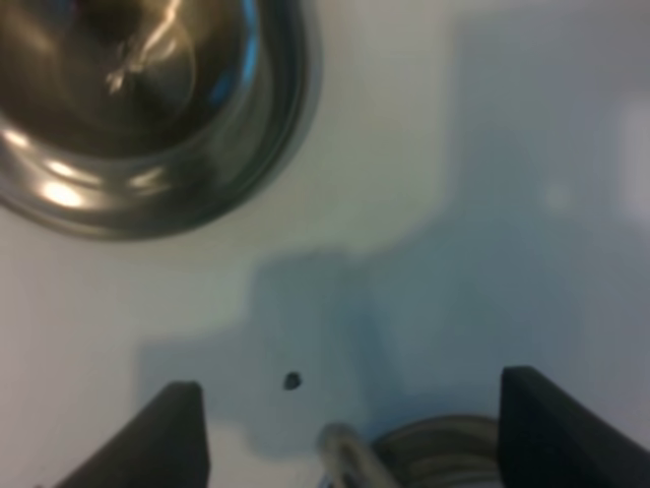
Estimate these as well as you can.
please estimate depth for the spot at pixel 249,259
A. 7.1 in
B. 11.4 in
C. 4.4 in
A
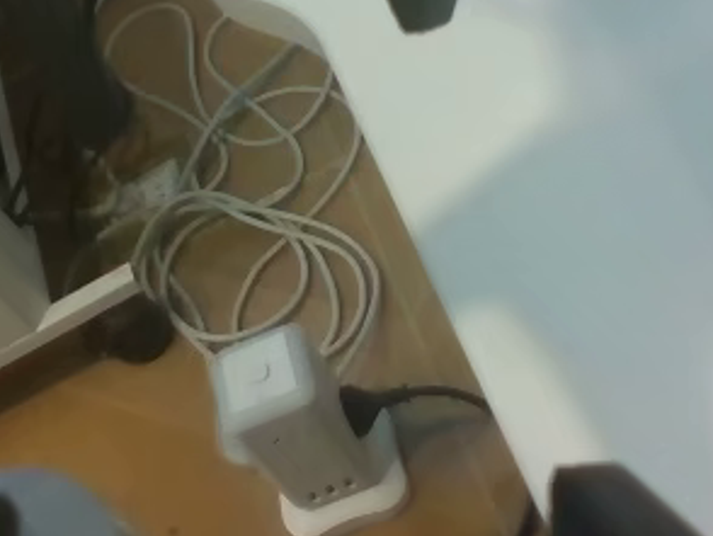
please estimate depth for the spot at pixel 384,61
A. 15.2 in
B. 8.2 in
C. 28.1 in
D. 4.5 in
A
